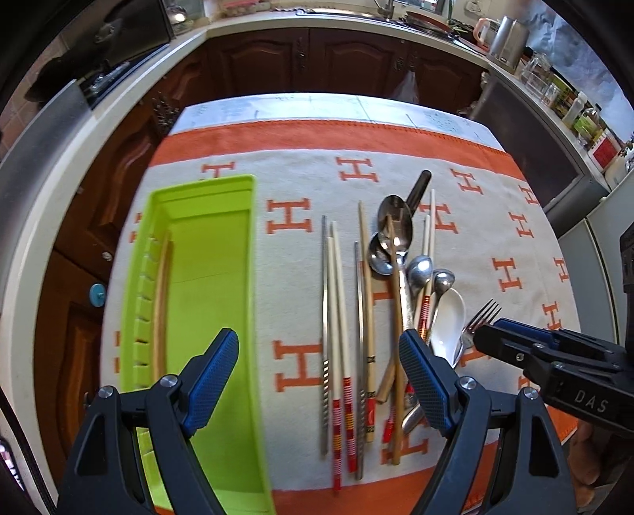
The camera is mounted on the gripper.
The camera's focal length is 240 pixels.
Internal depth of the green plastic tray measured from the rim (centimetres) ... 4.3
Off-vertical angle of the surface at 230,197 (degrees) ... 13
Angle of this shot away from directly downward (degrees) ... 26
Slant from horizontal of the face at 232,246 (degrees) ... 2
